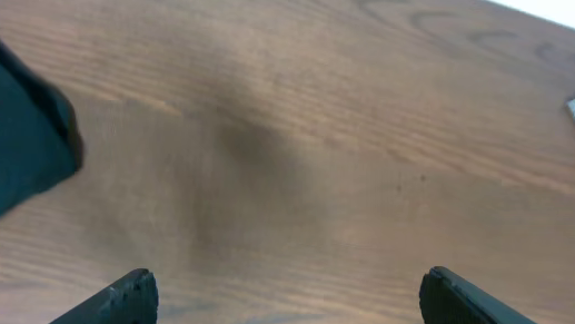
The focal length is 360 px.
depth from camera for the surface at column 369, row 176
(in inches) 16.4 in
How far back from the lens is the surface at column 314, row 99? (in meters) 0.437 m
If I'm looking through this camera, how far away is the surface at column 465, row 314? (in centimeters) 7.4 cm
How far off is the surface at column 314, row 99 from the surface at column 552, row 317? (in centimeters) 37.3 cm
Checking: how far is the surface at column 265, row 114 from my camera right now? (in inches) 16.2 in
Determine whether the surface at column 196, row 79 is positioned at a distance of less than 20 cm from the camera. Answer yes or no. no
